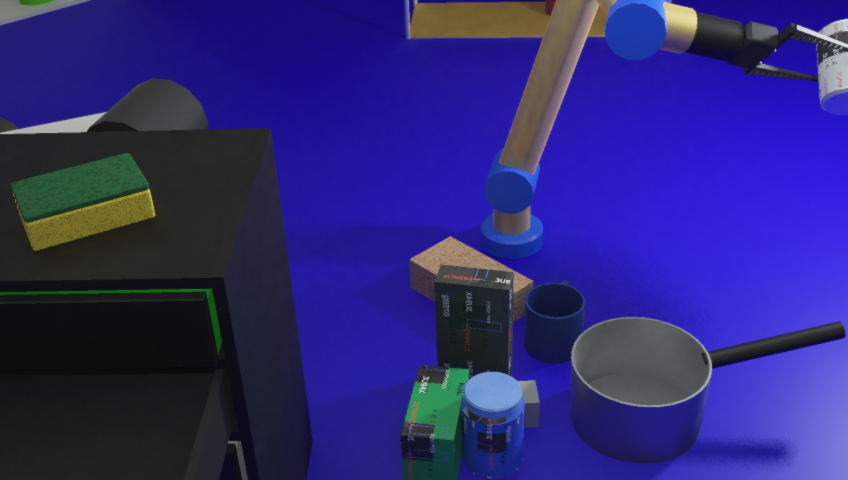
Operator: Please report the distance between the lens and the sponge near [82, 201]. Answer in m. Tell me briefly.
Robot: 0.86 metres.
Operator: Camera distance of the jar near [492, 425]? Answer in m. Tell me briefly.
Robot: Looks like 1.16 metres.
Operator: closer one? the mug near [553, 331] / point [504, 407]
Tell me briefly.
Robot: Point [504, 407], by the look of it.
Operator: what depth is the box near [474, 319] at
Answer in m. Tell me briefly.
Robot: Estimated at 1.27 metres.
